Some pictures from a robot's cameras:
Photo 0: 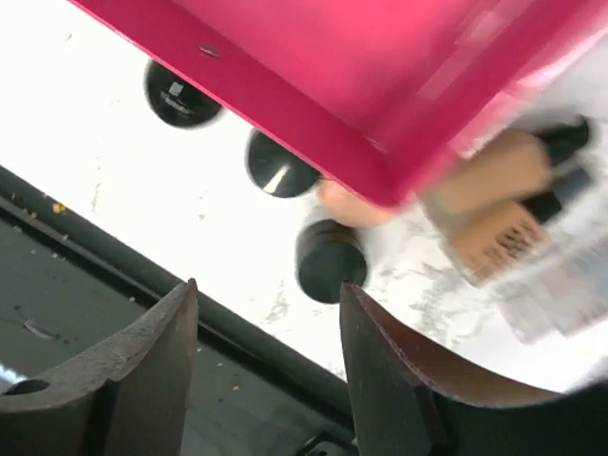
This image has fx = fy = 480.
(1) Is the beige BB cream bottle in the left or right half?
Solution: right
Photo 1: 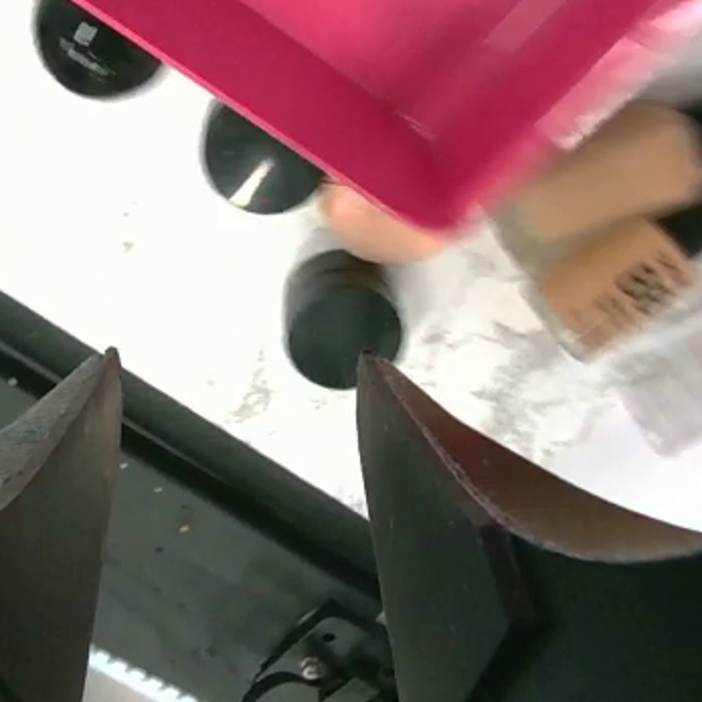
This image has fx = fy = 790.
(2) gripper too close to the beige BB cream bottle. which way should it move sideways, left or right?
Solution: left
